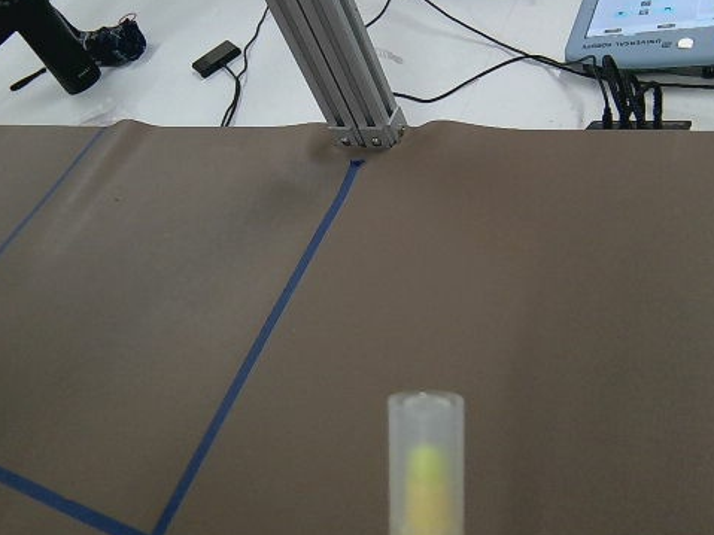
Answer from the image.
What is the depth value of the surface at x=470, y=510 (cm)? Leave out the unit. -> 39.9
whats closer to the camera the surface at x=620, y=102 or the surface at x=5, y=116 -> surface at x=620, y=102
Can you tell how far the surface at x=336, y=440 is from the camera (cm)? Leave out the unit. -> 46.0
does the surface at x=252, y=213 sit closer to the lens than the surface at x=501, y=289 does
(yes/no) -> No.
How far away from the viewer does the surface at x=18, y=136 sit (cm)? Leave out the unit. -> 94.1
Between the surface at x=18, y=136 and the surface at x=5, y=116, what's the distance (cm)? Leave out the unit. -> 39.0
